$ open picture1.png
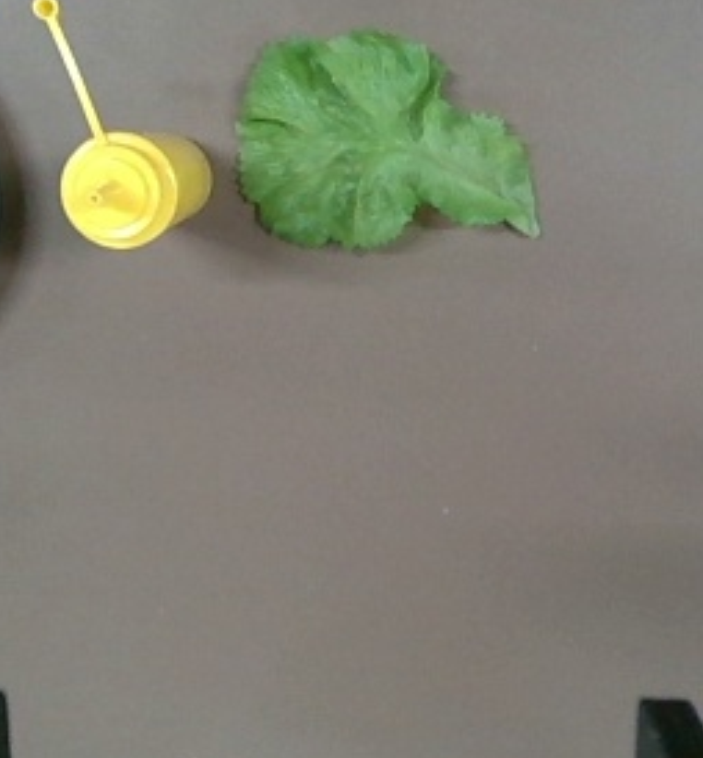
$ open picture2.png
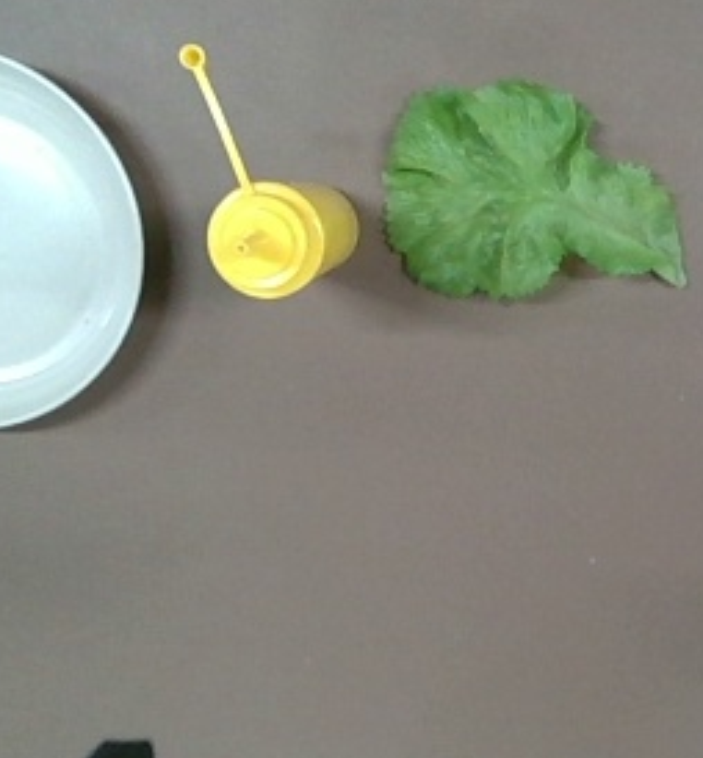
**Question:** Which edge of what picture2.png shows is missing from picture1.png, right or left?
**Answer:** left

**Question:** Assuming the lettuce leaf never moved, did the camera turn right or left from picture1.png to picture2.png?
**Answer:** left

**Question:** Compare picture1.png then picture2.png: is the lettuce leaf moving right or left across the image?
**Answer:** right

